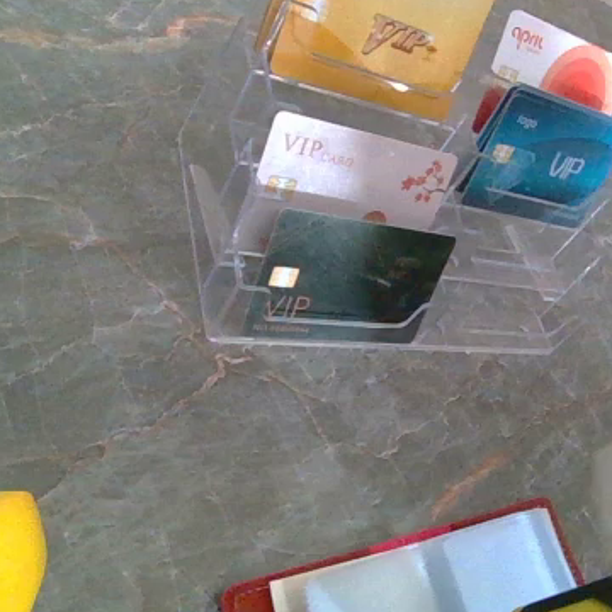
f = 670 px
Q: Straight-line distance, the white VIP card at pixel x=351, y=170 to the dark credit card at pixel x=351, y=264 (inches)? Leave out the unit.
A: 1.4
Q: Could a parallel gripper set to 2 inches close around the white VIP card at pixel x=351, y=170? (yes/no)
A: Yes
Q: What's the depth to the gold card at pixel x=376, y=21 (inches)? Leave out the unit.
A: 9.9
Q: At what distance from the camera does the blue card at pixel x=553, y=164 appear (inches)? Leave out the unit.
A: 12.5
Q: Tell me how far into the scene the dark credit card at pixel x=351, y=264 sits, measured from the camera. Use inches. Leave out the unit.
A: 10.4
